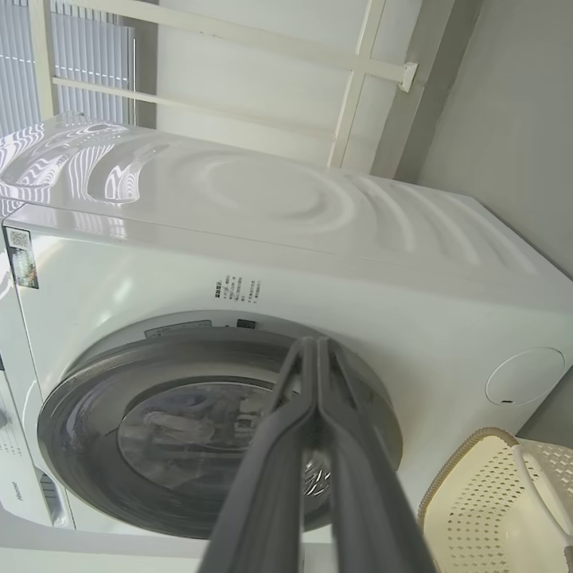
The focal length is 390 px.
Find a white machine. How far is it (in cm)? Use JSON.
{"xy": [130, 253], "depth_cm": 36.9}
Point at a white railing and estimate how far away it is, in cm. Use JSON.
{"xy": [356, 60], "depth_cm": 100.8}
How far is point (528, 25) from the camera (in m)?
0.706
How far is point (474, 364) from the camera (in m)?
0.473
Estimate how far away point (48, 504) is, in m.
0.587
